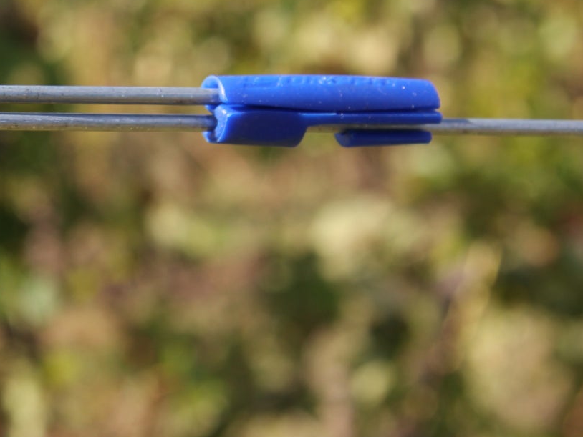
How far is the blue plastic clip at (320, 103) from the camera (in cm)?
42.3
